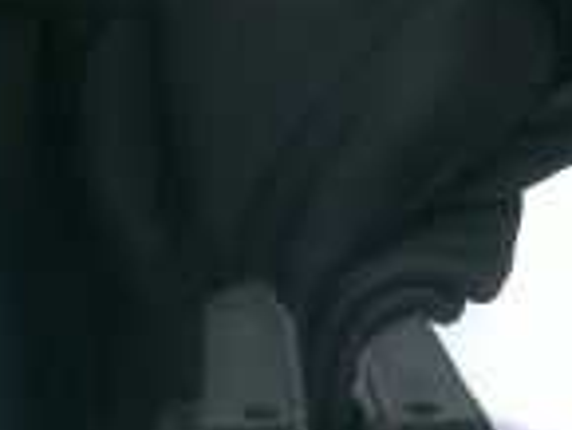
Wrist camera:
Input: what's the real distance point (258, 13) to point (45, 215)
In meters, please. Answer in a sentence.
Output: The distance of point (258, 13) from point (45, 215) is about 0.060 meters.
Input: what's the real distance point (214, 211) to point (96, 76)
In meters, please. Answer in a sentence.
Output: The distance of point (214, 211) from point (96, 76) is about 0.046 meters.
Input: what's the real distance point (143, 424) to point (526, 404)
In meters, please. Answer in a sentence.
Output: The distance of point (143, 424) from point (526, 404) is about 0.180 meters.
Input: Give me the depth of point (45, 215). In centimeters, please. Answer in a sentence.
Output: The distance between the lens and point (45, 215) is 16.6 centimeters.
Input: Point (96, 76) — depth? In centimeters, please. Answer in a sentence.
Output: The camera is separated from point (96, 76) by 16.3 centimeters.
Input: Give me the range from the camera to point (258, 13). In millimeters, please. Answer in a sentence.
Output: Point (258, 13) appears at a camera distance of 137 millimeters.
